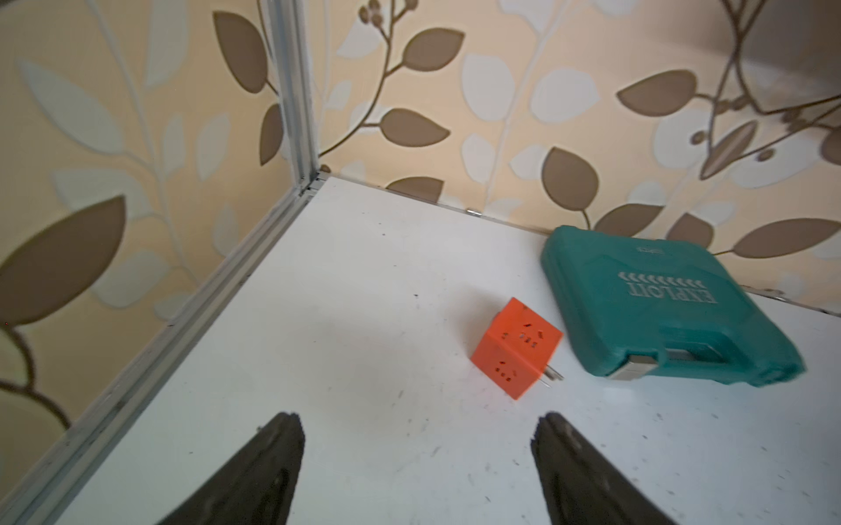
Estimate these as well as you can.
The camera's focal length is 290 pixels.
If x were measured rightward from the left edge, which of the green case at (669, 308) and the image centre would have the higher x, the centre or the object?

the object

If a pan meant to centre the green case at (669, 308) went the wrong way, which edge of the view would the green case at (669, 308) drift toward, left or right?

right

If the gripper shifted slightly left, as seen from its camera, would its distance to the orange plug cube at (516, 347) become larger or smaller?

larger

